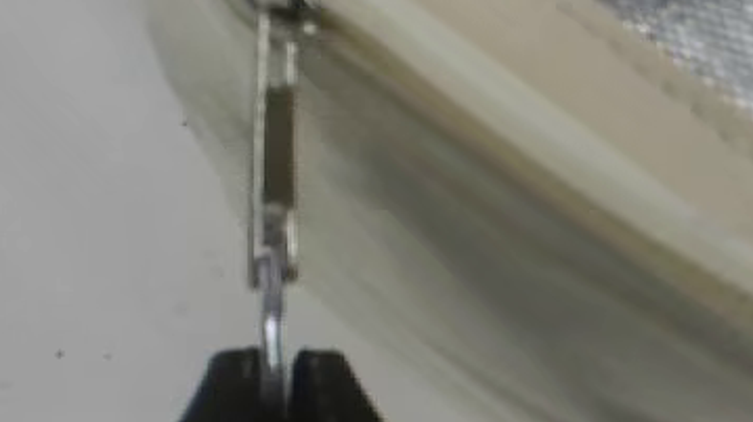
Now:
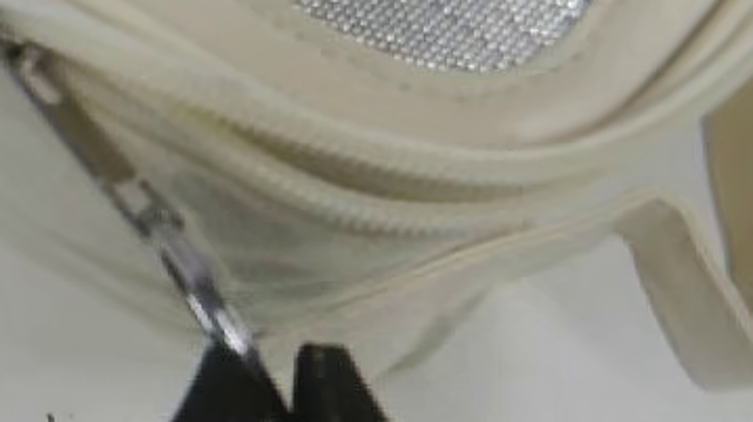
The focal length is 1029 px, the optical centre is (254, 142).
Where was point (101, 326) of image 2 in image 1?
out of view
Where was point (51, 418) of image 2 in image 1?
out of view
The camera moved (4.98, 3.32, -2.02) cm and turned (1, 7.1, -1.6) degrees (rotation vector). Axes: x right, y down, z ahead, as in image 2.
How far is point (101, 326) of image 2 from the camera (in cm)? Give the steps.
Same point in image 1: out of view, so can't triangulate
Depth by eye: about 24.5 cm
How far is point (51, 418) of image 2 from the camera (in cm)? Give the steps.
Same point in image 1: out of view, so can't triangulate
Depth by eye: about 23.5 cm
